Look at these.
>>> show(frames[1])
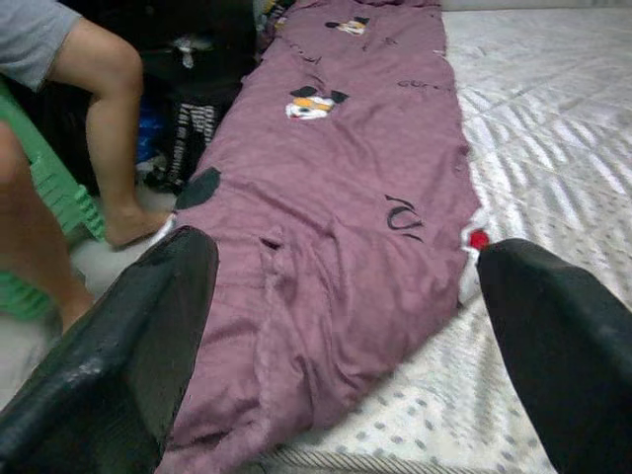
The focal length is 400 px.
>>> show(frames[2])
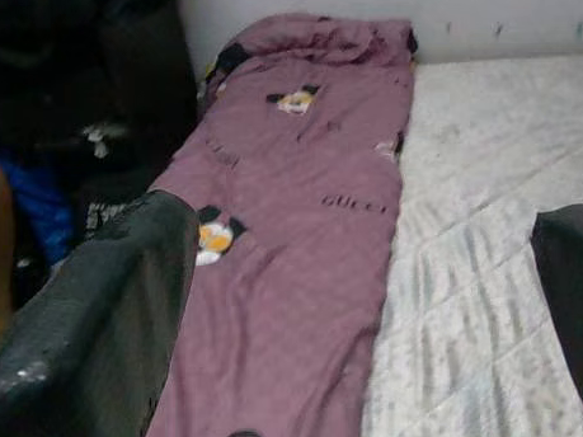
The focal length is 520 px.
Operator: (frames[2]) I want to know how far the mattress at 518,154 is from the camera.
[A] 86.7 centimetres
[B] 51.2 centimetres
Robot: [A] 86.7 centimetres
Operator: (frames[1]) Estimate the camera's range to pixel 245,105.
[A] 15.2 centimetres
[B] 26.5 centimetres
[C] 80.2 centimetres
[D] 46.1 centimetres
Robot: [C] 80.2 centimetres
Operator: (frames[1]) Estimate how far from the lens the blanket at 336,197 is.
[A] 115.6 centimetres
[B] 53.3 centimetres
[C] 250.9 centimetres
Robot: [B] 53.3 centimetres
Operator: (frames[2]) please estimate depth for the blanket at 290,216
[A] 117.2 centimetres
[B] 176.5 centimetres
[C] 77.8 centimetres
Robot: [C] 77.8 centimetres
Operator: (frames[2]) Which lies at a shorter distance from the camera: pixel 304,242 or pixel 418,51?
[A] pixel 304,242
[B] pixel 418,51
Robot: [A] pixel 304,242
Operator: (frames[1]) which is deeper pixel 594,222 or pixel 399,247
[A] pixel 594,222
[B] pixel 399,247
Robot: [A] pixel 594,222
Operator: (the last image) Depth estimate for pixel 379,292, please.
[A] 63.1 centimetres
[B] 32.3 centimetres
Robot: [A] 63.1 centimetres
